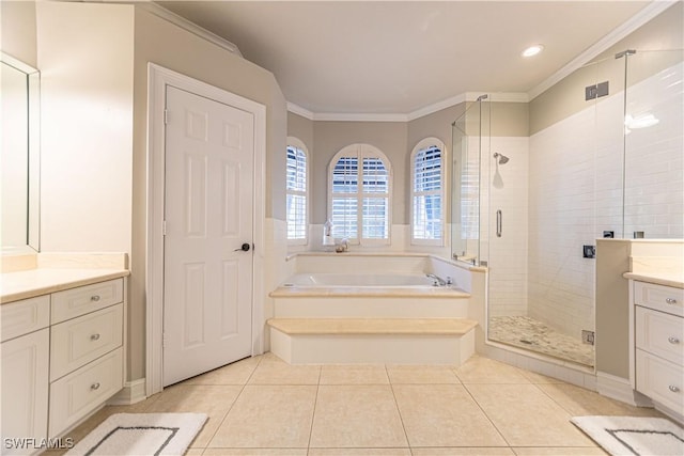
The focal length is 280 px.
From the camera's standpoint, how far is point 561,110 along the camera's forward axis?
2865 mm

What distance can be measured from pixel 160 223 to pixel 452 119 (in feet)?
11.2

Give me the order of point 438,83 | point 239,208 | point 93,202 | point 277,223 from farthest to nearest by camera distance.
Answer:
point 438,83 > point 277,223 > point 239,208 > point 93,202

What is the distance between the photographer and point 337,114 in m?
4.04

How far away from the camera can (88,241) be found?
5.68 ft

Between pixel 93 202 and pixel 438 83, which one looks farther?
pixel 438 83

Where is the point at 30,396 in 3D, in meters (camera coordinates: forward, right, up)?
(1.20, -1.35, -0.73)

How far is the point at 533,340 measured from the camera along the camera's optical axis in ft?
8.11

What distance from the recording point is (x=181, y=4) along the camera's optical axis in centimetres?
201

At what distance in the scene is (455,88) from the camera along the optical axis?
10.7ft

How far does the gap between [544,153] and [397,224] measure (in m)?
1.93

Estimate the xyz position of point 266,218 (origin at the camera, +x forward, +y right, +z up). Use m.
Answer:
(2.43, -0.66, 0.08)

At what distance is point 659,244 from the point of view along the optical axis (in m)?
1.73

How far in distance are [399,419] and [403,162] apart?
10.8 feet

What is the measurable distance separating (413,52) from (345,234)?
2.38 metres

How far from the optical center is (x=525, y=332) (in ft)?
8.72

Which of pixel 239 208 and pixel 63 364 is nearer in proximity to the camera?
pixel 63 364

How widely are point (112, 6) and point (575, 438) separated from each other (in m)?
3.64

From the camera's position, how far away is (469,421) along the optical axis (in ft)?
5.19

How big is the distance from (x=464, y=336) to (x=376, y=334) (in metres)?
0.73

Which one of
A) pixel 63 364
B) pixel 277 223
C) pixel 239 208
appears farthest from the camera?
pixel 277 223

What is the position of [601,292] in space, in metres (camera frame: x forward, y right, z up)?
(1.86, 1.75, -0.43)

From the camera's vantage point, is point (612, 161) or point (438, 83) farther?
point (438, 83)
